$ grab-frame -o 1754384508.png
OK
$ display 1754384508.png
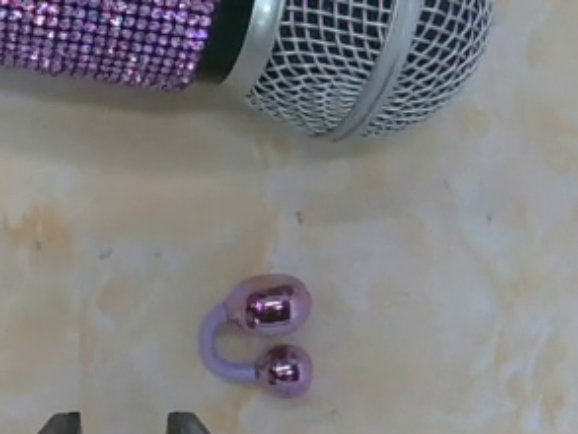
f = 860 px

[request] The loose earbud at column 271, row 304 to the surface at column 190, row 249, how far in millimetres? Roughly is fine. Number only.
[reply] 23
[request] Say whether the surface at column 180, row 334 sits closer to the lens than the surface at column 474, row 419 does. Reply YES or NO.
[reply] YES
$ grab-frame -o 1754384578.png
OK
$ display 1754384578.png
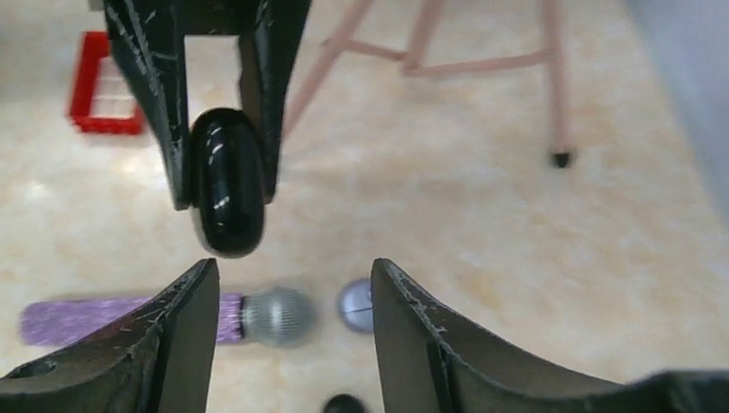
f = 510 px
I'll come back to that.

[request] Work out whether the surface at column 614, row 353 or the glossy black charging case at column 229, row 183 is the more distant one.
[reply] surface at column 614, row 353
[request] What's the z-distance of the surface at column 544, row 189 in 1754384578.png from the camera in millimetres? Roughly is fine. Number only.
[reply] 517
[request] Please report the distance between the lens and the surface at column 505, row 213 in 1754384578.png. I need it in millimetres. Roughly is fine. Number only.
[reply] 506
